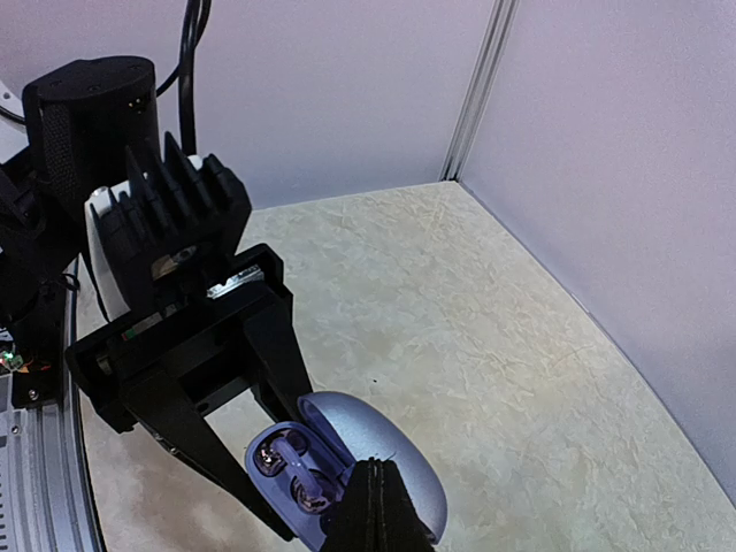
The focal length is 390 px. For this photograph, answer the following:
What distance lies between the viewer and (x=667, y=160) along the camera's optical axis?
417 mm

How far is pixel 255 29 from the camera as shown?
0.45 m

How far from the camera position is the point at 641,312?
1.646ft

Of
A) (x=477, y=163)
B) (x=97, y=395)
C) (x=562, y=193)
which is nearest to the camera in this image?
(x=97, y=395)

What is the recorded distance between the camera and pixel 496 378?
45.6 centimetres

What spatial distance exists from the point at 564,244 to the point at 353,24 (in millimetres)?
492

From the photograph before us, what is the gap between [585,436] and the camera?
1.351 ft

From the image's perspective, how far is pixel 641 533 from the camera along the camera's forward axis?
318mm

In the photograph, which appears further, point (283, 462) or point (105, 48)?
point (105, 48)

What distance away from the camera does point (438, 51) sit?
60.5cm

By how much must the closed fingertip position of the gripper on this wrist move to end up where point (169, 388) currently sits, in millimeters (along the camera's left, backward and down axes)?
(69, -25, -14)

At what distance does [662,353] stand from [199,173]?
2.104 feet

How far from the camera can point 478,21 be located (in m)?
0.59

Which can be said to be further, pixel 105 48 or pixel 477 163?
pixel 477 163

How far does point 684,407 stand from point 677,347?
3.88 inches

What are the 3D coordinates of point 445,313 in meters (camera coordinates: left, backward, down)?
(-0.102, -0.521, 0.053)

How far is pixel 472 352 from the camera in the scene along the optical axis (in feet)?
1.57

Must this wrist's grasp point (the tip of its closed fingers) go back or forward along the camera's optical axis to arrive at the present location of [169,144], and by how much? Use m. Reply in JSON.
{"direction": "back", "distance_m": 0.018}

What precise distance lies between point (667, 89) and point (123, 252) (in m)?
0.61

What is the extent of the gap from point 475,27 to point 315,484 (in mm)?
736

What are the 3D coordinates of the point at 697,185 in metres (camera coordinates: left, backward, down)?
(-0.436, -0.386, -0.118)

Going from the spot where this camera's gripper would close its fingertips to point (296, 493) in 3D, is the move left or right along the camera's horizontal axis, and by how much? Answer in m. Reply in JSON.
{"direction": "left", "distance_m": 0.024}

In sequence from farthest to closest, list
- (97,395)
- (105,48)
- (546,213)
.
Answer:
1. (546,213)
2. (105,48)
3. (97,395)

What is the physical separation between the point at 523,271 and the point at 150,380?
23.64 inches

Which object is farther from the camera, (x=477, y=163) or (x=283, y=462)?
(x=477, y=163)

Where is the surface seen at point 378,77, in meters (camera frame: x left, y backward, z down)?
(-0.016, -0.595, -0.325)

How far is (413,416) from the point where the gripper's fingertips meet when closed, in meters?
0.33
